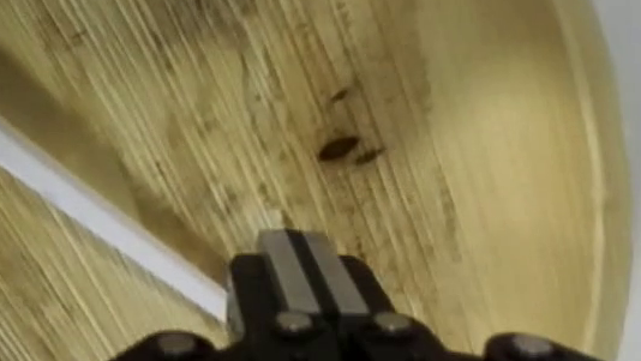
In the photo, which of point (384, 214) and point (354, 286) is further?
point (384, 214)

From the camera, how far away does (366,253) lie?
0.207m

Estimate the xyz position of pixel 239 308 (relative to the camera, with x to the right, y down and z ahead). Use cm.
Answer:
(-1.3, 2.1, 13.3)

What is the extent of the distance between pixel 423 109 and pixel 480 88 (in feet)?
0.044

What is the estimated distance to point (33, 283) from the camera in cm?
19.0

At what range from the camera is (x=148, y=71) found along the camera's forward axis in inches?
7.37

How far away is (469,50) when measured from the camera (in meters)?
0.202

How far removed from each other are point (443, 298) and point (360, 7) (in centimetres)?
7.4

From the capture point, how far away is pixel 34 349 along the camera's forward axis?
0.193 metres

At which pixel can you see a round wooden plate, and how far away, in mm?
(495, 152), 207 mm

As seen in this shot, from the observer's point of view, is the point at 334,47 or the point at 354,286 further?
the point at 334,47

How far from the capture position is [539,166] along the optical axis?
0.207 meters

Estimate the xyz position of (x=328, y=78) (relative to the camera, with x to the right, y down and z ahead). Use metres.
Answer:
(0.001, -0.024, 0.197)

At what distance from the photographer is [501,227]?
0.694ft

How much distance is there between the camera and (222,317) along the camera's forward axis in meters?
0.200

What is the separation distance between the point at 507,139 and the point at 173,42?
0.081 m

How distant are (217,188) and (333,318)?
70 millimetres

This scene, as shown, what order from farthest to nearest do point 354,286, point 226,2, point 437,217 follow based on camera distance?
point 437,217 → point 226,2 → point 354,286
